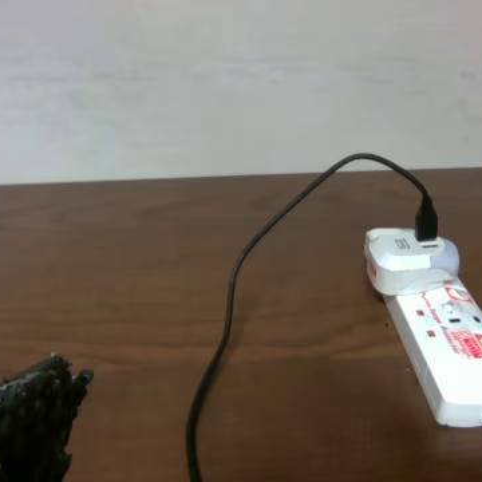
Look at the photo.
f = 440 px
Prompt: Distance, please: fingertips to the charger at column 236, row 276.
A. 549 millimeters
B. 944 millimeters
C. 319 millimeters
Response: C.

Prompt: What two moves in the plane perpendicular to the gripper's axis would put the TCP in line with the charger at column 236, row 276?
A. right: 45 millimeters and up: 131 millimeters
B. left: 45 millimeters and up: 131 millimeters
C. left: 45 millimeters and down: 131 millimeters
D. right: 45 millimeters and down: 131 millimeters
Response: C.

